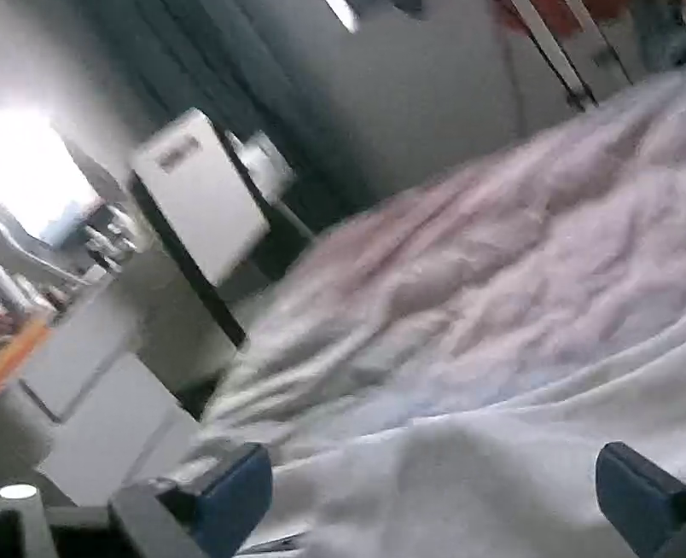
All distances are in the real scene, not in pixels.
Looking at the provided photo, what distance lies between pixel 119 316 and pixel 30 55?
1.067m

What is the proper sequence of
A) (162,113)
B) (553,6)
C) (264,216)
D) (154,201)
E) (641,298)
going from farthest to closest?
(162,113), (264,216), (154,201), (553,6), (641,298)

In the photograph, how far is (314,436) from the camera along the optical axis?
1.506ft

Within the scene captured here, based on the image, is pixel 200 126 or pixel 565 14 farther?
pixel 200 126

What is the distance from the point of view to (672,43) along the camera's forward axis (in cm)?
111.6

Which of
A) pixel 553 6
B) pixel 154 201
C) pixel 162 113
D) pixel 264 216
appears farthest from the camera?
pixel 162 113

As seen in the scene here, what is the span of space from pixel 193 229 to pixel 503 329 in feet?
3.692

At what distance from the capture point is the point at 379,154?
6.356ft

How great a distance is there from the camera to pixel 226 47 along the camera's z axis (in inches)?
74.03

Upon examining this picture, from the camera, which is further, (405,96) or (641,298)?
(405,96)

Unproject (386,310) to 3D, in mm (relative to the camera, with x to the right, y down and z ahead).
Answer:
(37, 27, 528)

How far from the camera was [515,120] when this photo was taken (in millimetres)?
1667

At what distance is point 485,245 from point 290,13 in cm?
153.6

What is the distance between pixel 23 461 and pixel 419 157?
136.4 cm

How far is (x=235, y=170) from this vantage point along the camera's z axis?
159.8cm

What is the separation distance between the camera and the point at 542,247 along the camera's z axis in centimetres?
46.9

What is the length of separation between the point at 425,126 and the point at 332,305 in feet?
4.363

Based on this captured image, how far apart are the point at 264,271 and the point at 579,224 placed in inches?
67.04

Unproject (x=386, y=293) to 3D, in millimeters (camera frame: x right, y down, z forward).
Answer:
(37, 12, 552)

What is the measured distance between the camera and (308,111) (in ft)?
6.308

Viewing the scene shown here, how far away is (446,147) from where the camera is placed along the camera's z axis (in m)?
1.813

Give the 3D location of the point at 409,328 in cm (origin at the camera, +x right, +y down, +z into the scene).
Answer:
(5.2, 3.9, 49.4)

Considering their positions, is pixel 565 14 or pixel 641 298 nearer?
pixel 641 298
